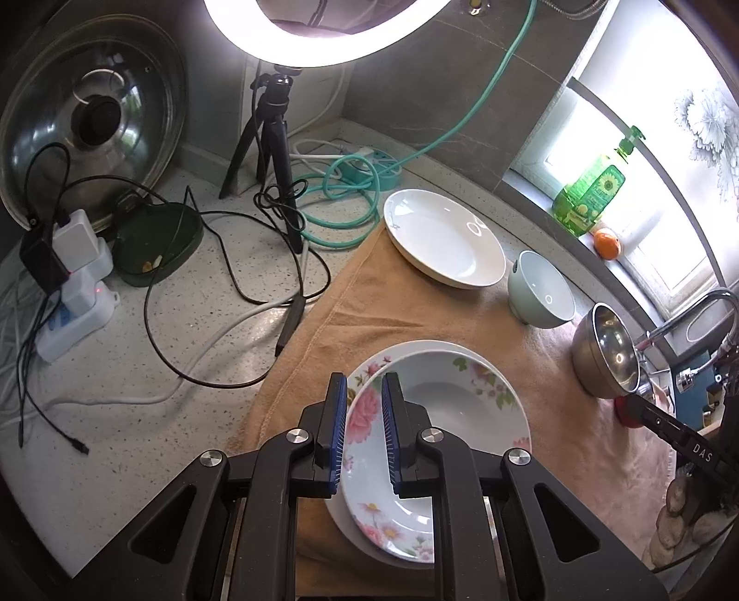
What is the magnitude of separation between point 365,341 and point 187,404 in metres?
0.181

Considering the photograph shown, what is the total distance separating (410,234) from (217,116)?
32.0 cm

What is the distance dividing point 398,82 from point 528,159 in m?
0.334

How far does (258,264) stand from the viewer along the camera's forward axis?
1.038 ft

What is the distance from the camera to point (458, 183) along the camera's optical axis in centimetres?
50.6

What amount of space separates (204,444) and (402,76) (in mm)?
622

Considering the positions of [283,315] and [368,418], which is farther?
[283,315]

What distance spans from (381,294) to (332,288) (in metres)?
0.052

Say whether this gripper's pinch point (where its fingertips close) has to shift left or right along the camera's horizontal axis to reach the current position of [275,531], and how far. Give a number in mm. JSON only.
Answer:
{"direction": "left", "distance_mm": 18}

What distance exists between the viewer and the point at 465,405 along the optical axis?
0.242 m

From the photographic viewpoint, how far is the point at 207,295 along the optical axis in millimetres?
277

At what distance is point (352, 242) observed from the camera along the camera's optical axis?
1.185 ft

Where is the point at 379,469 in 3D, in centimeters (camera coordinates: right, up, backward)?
(1.1, -11.6, -18.1)

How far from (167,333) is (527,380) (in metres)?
0.404

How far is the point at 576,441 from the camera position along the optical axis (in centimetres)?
26.4

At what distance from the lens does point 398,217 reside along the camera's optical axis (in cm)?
36.4

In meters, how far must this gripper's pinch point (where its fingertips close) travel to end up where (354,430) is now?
0.073

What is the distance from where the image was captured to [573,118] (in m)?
0.379

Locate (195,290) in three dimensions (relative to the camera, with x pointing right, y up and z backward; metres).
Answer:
(-0.187, 0.019, -0.275)

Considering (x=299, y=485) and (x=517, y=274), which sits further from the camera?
(x=517, y=274)

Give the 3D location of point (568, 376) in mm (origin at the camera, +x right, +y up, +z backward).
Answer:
(285, -96, -313)

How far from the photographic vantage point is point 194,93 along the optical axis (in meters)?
0.269

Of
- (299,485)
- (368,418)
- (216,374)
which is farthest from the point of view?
(216,374)

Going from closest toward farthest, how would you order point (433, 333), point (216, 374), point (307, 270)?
point (216, 374) → point (433, 333) → point (307, 270)

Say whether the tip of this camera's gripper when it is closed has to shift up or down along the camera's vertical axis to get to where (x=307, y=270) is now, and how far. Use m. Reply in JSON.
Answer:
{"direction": "up", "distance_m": 0.078}

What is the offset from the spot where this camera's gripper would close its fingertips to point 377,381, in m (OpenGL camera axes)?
(0.010, -0.020, -0.076)

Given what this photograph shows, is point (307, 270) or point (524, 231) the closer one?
point (307, 270)
